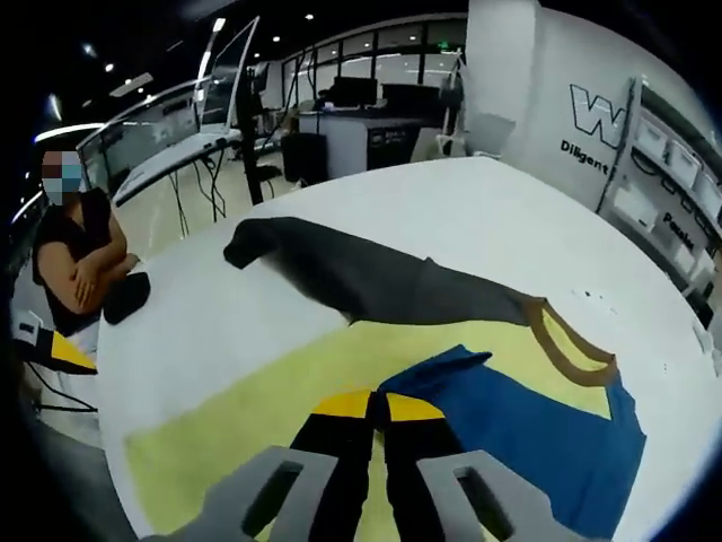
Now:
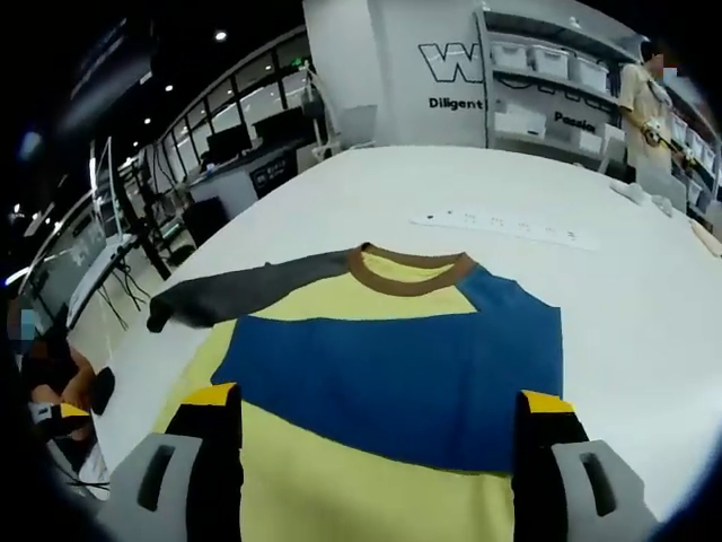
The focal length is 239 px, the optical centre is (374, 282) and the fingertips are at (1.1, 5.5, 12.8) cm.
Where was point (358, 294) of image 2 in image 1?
[525, 347]
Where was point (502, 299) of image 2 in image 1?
[624, 416]
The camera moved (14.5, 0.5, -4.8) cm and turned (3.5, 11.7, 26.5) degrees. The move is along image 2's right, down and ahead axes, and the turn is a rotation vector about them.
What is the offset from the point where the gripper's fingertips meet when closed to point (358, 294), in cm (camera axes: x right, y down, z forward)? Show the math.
In image 1: (525, 347)
Lens distortion: too large to triangulate
Estimated depth ≈ 24.2 cm
Right of the camera = (x - centre x) · depth / focal length = (358 - 374) · 24.2 / 239 = -1.6 cm
Down from the camera = (y - centre y) · depth / focal length = (294 - 282) · 24.2 / 239 = 1.2 cm
From the fingertips = (right, down, depth) - fingertips = (-1.6, 1.2, 24.2) - (1.1, 5.5, 12.8) = (-2.7, -4.3, 11.4) cm
Would closing now pinch that exact spot? no
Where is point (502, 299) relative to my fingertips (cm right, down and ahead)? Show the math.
In image 1: (624, 416)
Lens distortion: too large to triangulate
Estimated depth ≈ 20.2 cm
Right of the camera ≈ 12.1 cm
Down from the camera ≈ 1.6 cm
From the fingertips = (right, down, depth) - fingertips = (12.1, 1.6, 20.2) - (1.1, 5.5, 12.8) = (11.0, -3.9, 7.4) cm
Would closing now pinch that exact spot? no
